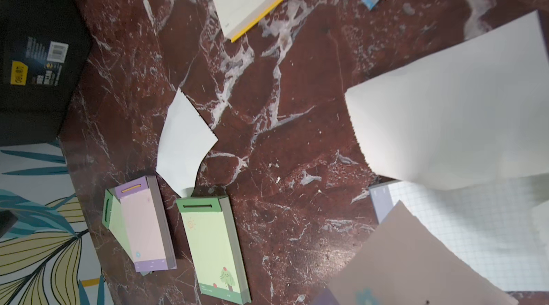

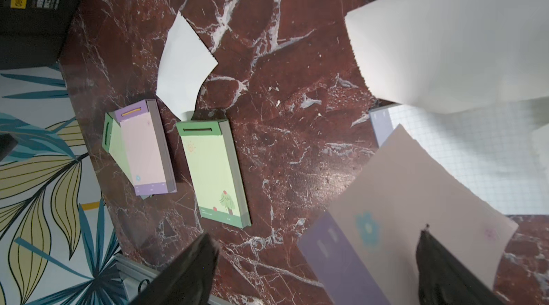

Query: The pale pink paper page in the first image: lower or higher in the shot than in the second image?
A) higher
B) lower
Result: B
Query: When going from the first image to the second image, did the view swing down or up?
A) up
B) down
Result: B
